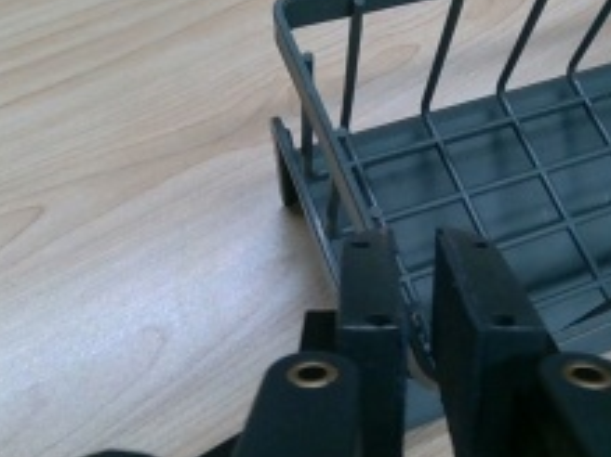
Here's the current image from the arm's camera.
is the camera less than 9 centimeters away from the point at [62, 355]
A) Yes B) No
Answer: B)
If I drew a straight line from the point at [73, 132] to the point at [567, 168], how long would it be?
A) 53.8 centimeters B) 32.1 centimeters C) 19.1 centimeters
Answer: C)
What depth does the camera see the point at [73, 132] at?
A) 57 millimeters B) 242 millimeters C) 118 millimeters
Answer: B)
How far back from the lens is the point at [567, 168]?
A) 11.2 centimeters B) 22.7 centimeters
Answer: B)
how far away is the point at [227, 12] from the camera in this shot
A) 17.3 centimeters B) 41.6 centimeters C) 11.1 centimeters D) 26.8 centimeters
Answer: D)
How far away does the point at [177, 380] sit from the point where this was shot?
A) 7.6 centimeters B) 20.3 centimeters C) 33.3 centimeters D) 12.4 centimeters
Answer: B)
